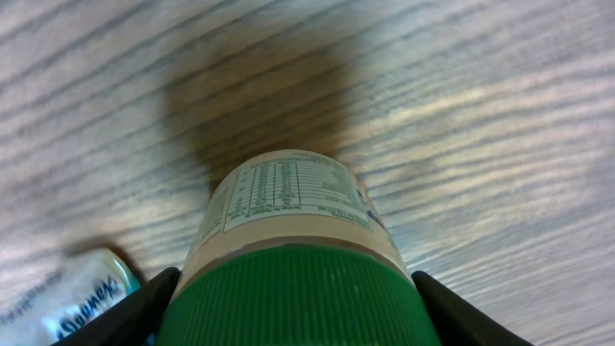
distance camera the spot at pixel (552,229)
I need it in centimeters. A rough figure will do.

15

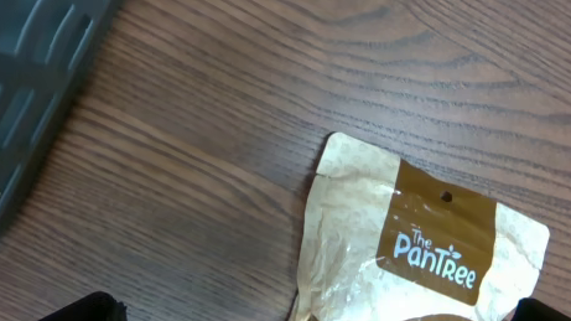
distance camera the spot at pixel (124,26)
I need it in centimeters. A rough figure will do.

23

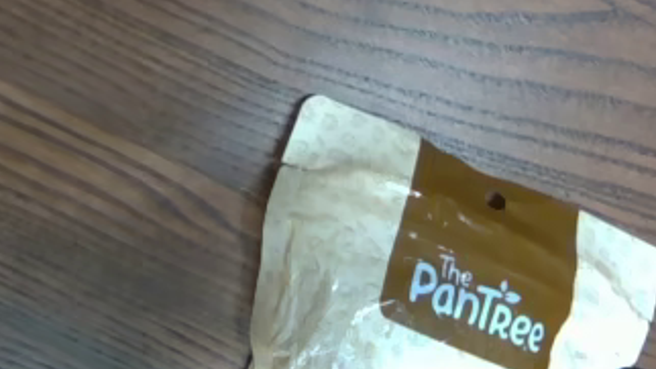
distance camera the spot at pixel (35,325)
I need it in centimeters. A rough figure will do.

23

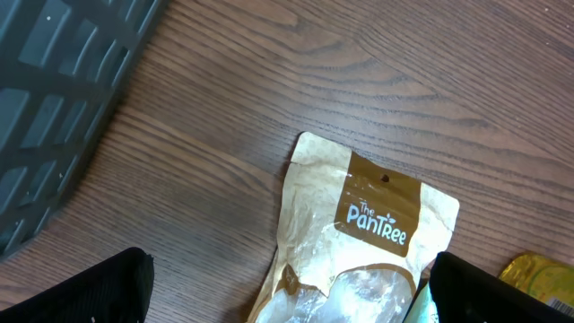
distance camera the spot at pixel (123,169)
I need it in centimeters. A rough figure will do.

23

